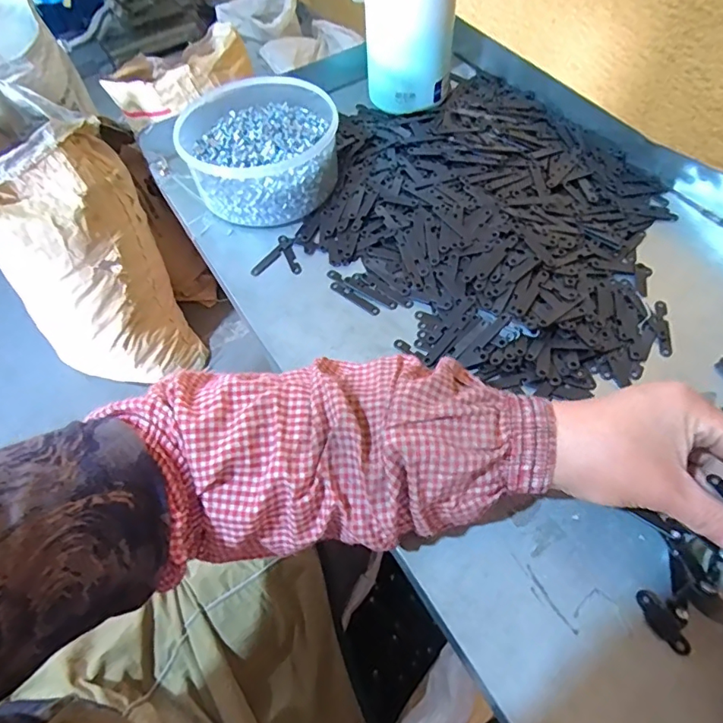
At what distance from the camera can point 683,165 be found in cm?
47.5

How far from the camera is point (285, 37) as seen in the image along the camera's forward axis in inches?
79.15

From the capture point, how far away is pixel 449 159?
0.498 metres

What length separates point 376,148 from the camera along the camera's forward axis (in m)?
0.528

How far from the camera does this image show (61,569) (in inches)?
8.30

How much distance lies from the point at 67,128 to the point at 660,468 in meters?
1.165

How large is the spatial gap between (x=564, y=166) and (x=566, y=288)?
158 mm

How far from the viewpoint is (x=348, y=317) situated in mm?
420

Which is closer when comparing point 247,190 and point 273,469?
point 273,469

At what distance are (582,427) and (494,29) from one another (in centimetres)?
167.4

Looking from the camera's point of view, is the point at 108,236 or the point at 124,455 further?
the point at 108,236

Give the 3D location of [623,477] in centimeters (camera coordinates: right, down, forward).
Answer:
(13.4, 5.9, 25.7)

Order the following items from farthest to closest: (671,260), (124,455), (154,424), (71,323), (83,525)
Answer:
(71,323), (671,260), (154,424), (124,455), (83,525)

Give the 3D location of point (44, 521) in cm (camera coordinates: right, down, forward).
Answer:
(-13.3, 6.7, 21.1)

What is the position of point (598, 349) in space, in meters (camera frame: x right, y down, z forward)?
(0.177, -0.009, 0.376)

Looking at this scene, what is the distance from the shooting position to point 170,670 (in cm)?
42.7

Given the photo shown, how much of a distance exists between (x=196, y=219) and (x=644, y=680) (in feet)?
1.655

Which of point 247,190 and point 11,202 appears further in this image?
point 11,202

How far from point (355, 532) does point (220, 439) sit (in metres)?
0.090

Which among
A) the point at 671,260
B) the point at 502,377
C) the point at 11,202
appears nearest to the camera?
the point at 502,377

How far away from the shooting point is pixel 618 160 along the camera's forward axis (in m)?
0.491

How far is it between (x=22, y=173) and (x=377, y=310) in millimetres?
928

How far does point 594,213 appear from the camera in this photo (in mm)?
451
